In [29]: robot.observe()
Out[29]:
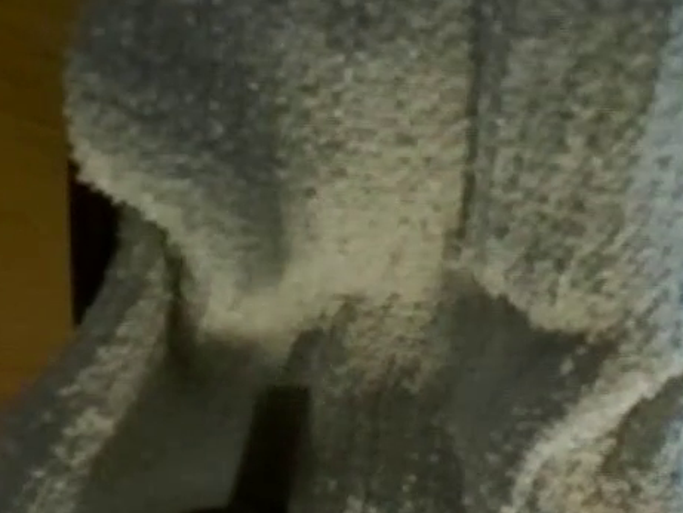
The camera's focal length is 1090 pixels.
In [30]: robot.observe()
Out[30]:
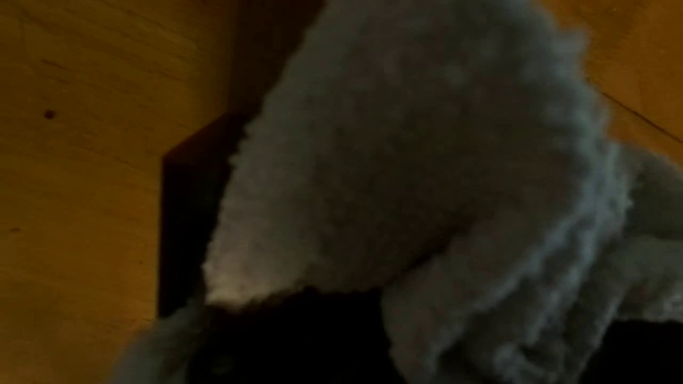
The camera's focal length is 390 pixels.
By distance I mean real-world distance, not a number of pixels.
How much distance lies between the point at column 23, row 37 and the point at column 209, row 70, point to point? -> Somewhere around 83 millimeters.
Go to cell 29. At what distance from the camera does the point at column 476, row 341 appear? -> It's 173 millimeters away.
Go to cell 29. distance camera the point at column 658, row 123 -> 148 millimeters from the camera.
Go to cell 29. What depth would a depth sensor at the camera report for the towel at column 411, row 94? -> The camera is 156 millimeters from the towel at column 411, row 94.
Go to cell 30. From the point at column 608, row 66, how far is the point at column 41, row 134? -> Roughly 314 millimeters.
